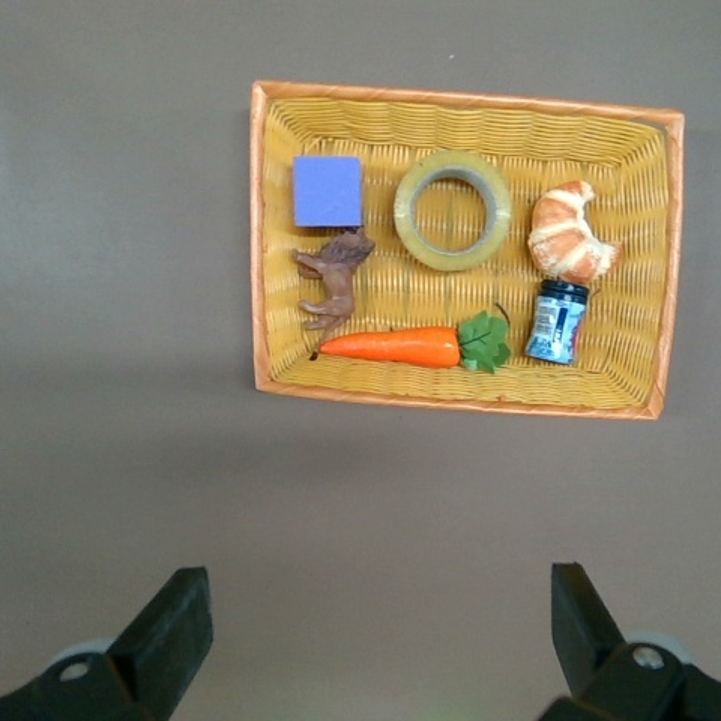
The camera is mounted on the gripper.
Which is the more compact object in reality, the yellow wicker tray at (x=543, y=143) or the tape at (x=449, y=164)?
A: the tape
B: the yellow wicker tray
A
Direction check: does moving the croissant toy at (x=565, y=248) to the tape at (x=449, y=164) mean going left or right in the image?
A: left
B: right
A
